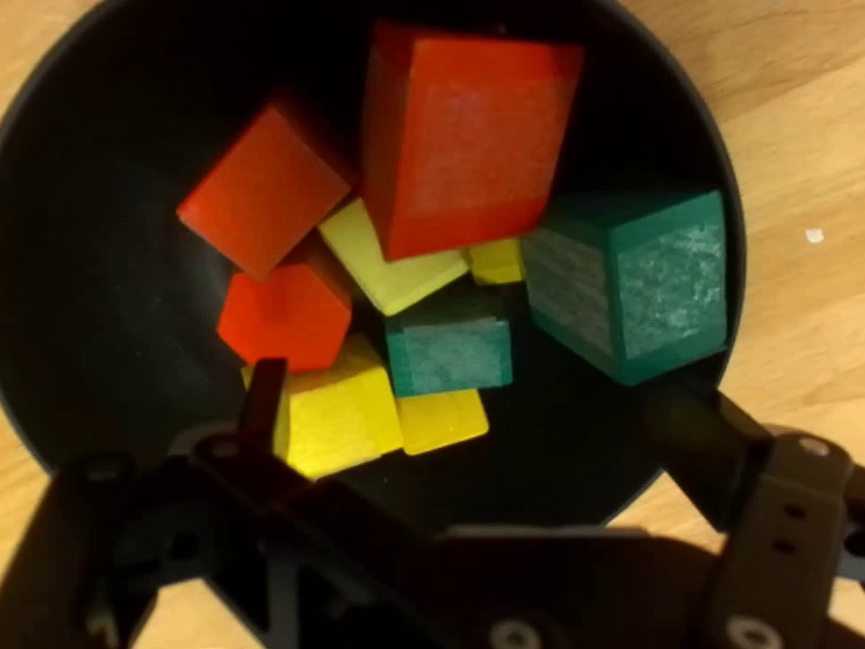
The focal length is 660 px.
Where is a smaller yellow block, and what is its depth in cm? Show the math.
Location: (444, 422)
Endpoints: (400, 427), (485, 413)
Size in the image = √((485 − 400)² + (427 − 413)²) = 86 px
Real size ≈ 2.6 cm
Distance from the camera = focal length × real size / size in the image = 660 × 2.6 / 86 = 20.0 cm
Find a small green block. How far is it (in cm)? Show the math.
Location: (455, 355)
Endpoints: (386, 343), (510, 329)
Size in the image = √((510 − 386)² + (343 − 329)²) = 125 px
Real size ≈ 3.5 cm
Distance from the camera = focal length × real size / size in the image = 660 × 3.5 / 125 = 18.5 cm
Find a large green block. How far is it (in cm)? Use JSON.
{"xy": [631, 279], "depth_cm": 13.8}
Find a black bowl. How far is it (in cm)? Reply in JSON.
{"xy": [99, 297], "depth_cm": 18.1}
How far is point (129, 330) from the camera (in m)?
0.19
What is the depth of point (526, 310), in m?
0.20
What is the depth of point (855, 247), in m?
0.21
